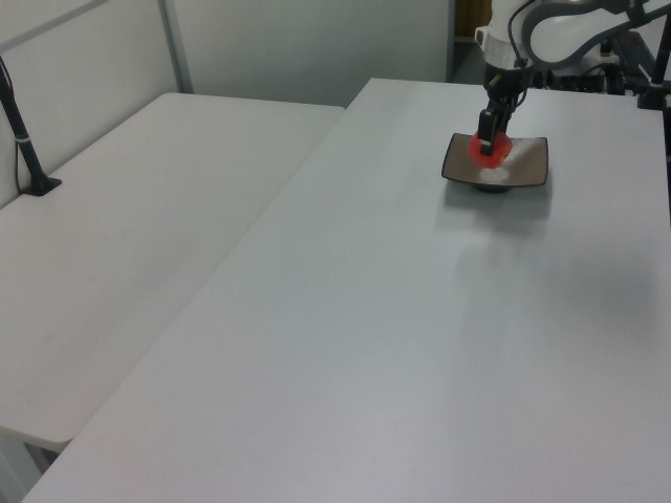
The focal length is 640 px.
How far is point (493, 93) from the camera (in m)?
1.125
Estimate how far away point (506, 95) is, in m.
1.118
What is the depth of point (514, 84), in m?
1.104
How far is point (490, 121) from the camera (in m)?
1.126
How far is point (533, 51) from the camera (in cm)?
95.1
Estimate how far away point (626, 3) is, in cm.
86.6
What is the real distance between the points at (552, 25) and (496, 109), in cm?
23.3
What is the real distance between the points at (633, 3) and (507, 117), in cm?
37.1
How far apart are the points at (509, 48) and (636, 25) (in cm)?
21.8
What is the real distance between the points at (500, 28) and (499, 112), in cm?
15.6
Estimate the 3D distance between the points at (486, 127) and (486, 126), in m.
0.002
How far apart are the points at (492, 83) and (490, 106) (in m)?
0.043
